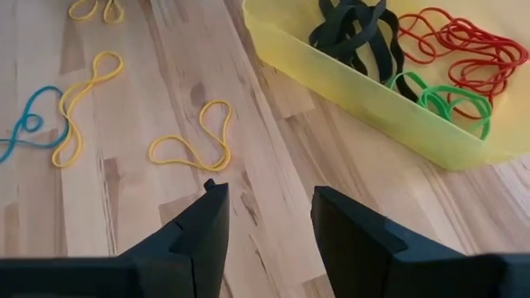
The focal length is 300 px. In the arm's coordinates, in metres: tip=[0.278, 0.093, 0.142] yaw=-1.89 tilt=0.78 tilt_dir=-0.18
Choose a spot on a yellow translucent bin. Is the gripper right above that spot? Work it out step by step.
Yellow translucent bin: at (283, 16)
Spot straight below the gripper: (283, 237)
Offset right in the picture ≈ 0.011 m
Offset up in the picture ≈ 0.249 m
Picture right, in the arm's axes = (cos(yaw), sin(yaw)) = (cos(-1.89), sin(-1.89)) = (-0.314, -0.949)
Picture up, in the arm's axes = (-sin(yaw), cos(yaw)) = (0.949, -0.314)
Move = offset right × picture right + offset up × picture up = 0.011 × (-0.314, -0.949) + 0.249 × (0.949, -0.314) = (0.233, -0.089) m
Goal = tip + move = (0.278, 0.093) + (0.233, -0.089) = (0.511, 0.004) m
Length of the move = √(0.233² + (-0.089)²) = 0.249 m
Lined up (within 0.02 m)? 0.249 ≥ 0.02, so no
